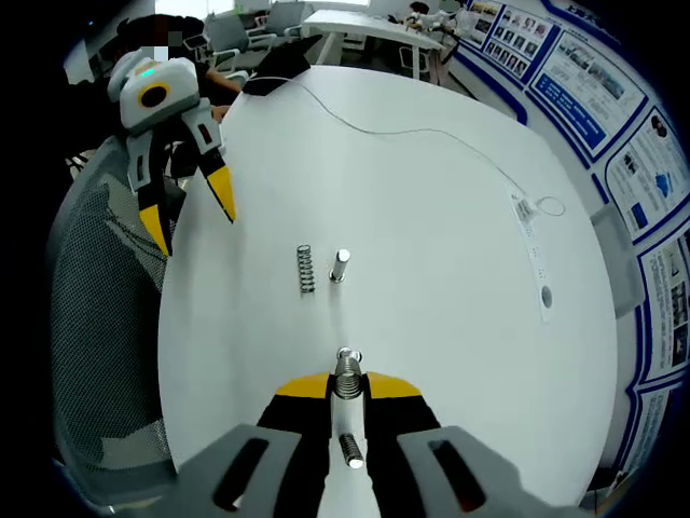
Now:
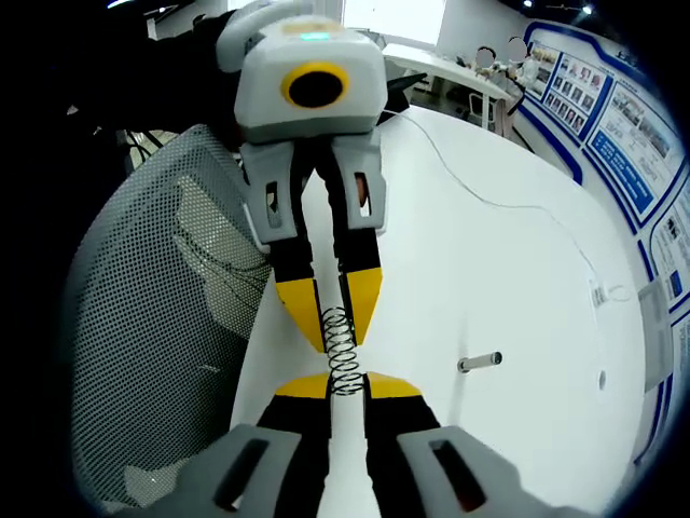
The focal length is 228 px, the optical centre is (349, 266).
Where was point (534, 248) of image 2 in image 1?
[427, 167]
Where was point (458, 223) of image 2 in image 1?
[334, 157]
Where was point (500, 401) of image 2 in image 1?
[390, 312]
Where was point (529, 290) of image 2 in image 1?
[418, 204]
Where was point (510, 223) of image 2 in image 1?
[397, 149]
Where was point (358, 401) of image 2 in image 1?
[242, 317]
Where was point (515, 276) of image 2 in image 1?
[399, 193]
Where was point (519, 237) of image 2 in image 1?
[407, 160]
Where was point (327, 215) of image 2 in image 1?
hidden
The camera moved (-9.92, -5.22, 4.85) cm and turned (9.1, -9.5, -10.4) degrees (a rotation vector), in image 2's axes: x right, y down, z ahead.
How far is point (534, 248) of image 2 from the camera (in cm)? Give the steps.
Same point in image 1: (427, 167)
Lens distortion: too large to triangulate
Depth by eye ≈ 29.4 cm
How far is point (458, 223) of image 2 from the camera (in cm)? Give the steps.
Same point in image 1: (334, 157)
Lens distortion: too large to triangulate
Depth by eye ≈ 29.9 cm
